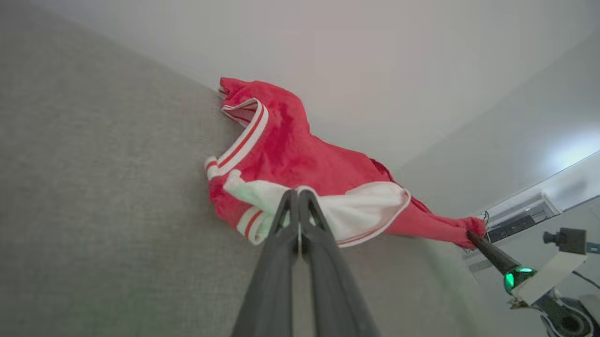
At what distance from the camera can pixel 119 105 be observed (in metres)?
0.239

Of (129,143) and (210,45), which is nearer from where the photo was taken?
(129,143)

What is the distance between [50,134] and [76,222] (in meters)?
0.085

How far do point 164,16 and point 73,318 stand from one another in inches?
14.69

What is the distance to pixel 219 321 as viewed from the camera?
15.7 cm

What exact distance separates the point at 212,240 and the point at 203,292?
4.2cm

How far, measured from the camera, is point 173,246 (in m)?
0.173

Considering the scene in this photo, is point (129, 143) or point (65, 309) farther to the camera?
point (129, 143)

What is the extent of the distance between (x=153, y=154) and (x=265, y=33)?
0.885ft

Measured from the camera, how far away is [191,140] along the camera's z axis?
26.5 cm

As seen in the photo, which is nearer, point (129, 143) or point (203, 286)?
point (203, 286)

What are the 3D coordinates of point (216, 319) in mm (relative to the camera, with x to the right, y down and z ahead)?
(-57, 111, 157)

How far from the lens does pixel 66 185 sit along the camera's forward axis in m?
0.159

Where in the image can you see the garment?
(300, 154)

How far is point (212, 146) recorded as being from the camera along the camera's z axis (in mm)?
278

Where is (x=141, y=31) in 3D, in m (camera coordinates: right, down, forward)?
(-0.234, -0.192, 0.339)

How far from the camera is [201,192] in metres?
0.221

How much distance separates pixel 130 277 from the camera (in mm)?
145
